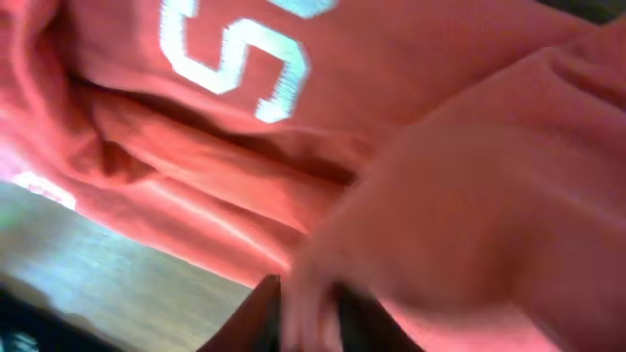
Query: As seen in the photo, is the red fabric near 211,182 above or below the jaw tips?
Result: Above
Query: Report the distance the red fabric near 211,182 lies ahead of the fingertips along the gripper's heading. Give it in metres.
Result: 0.055 m
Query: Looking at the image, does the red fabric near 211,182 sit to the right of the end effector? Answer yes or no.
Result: No
